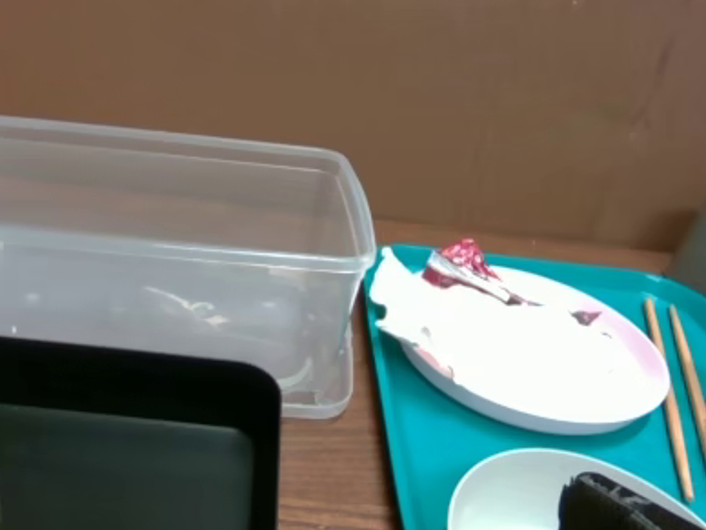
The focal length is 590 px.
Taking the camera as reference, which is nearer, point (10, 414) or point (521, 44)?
point (10, 414)

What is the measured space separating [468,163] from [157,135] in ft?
1.04

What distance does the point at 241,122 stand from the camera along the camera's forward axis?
58.3 cm

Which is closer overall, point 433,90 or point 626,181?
point 433,90

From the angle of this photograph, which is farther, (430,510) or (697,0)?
(697,0)

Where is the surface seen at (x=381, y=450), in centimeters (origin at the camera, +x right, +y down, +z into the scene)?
(1.5, 10.5, 33.6)

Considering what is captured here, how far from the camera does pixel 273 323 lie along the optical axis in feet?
1.03

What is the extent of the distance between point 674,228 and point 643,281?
144mm

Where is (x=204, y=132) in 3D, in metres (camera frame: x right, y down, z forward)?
(-0.150, -0.133, 0.584)

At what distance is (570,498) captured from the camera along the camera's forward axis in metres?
0.10

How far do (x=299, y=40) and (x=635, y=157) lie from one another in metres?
0.35

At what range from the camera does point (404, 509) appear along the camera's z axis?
0.940ft

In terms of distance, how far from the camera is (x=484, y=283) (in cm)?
45.1

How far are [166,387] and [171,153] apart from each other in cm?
20.4

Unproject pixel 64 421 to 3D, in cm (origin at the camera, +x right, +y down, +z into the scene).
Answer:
(-15.8, 8.6, 30.5)

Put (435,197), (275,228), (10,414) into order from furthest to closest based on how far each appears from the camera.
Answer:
(435,197), (275,228), (10,414)

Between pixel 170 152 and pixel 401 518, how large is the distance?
305mm

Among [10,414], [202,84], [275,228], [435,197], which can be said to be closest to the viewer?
[10,414]

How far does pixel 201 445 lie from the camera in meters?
0.31

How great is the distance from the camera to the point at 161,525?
10.33 inches

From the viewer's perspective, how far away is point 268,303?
30.7 centimetres

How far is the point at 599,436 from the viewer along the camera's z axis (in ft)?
1.24

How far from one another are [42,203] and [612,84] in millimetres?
523
